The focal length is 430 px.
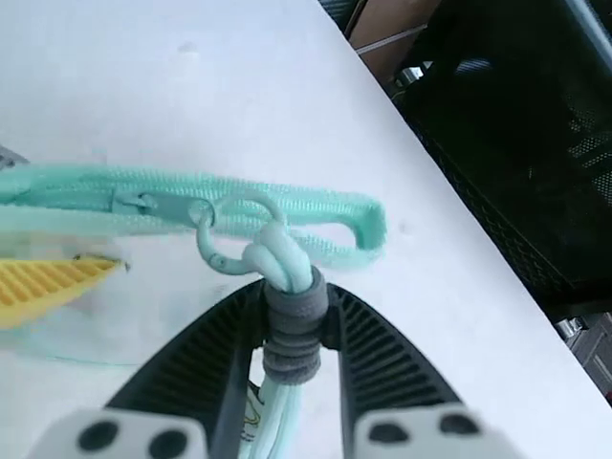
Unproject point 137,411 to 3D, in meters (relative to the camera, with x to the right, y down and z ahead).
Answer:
(-0.033, 0.033, 0.079)

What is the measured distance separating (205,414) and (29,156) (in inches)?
12.57

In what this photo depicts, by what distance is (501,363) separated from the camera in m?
0.44

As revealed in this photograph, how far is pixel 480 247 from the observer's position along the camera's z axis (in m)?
0.51

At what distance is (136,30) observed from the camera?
0.41m

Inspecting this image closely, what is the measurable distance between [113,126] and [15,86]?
7.5 centimetres

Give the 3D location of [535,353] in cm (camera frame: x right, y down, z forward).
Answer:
(24.0, 13.5, 47.2)

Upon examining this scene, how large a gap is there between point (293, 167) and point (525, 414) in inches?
13.27

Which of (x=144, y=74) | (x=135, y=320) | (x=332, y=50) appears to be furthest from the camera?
(x=332, y=50)

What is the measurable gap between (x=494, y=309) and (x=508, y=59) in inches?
11.60

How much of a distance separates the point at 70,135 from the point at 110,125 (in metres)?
0.03

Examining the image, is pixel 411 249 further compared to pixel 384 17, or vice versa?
pixel 384 17

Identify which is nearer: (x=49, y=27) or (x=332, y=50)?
(x=49, y=27)

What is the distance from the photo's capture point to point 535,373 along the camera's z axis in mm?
460

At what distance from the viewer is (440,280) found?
453 mm

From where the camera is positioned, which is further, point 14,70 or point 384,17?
point 384,17

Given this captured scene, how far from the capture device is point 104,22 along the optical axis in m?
0.40

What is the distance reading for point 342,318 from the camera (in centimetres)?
11.7

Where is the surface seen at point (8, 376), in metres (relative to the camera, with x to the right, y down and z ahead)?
(-0.186, 0.089, 0.260)

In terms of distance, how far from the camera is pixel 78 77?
14.39 inches

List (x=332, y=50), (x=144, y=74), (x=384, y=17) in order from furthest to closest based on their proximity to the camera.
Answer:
1. (x=384, y=17)
2. (x=332, y=50)
3. (x=144, y=74)

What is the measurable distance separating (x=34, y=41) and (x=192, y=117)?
13.9 centimetres

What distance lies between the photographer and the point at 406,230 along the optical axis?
0.46 meters
